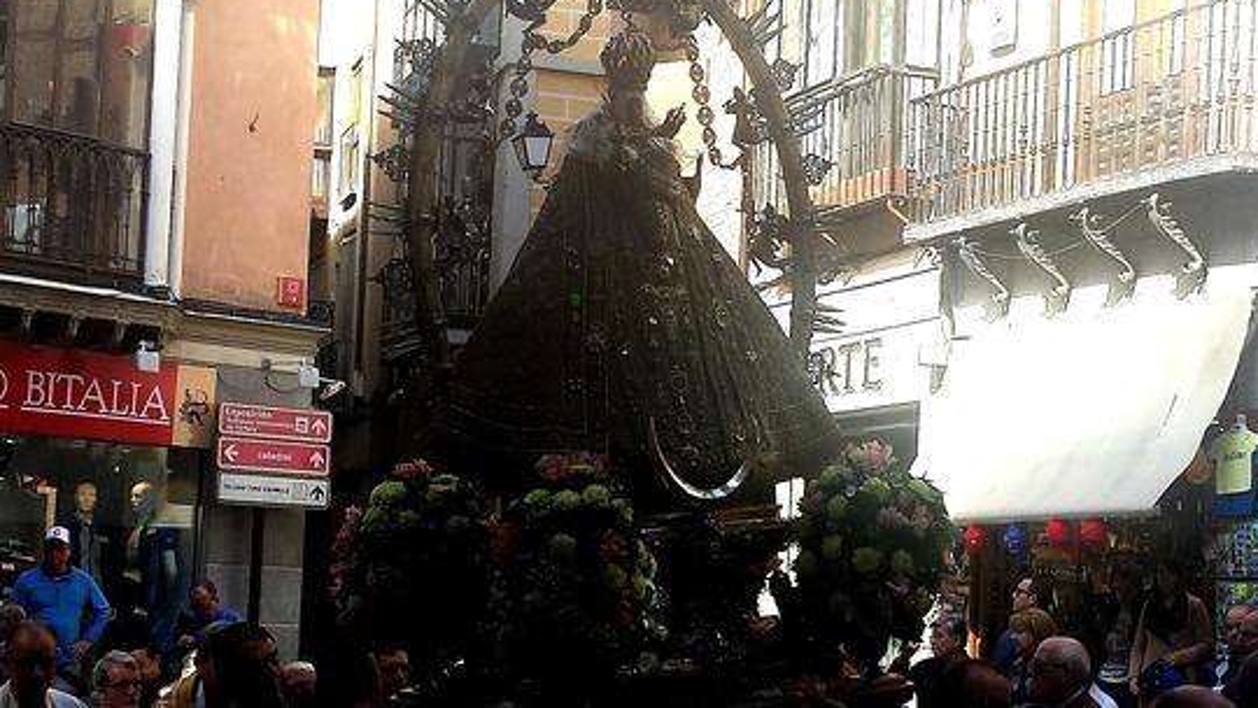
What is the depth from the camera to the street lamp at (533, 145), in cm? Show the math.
Edges: (533, 111), (533, 179)
Actual size parallel to the image plane ≈ 24.5 cm
Size in the image = 179 - 111 = 68 px
Focal length ≈ 2500 px
Depth = focal length × actual size / size in the image = 2500 × 24.5 / 68 = 900.7 cm
